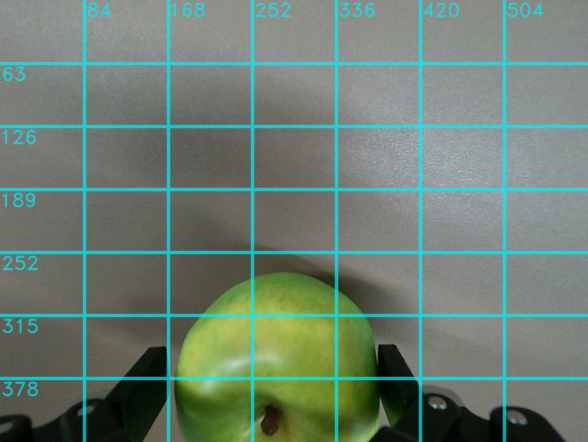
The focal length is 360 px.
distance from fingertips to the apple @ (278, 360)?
5.0 cm
